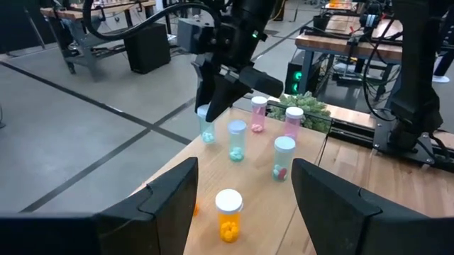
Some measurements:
Question: If the gripper ignored the item closer to the image's top edge, which of the orange bottle at (228,217) or the green bottle at (206,129) would it pick? Answer in JSON.
Answer: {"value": "the orange bottle"}

Question: If the photo is trimmed a little at a time from the top, which of the orange bottle at (228,217) or the green bottle at (206,129) gets cut off first? Answer in JSON.
Answer: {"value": "the green bottle"}

Question: Taking leftward in the camera view as positive, is the sideways position of the green bottle at (206,129) minus that of the gripper negative or positive? Answer in JSON.
Answer: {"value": "positive"}

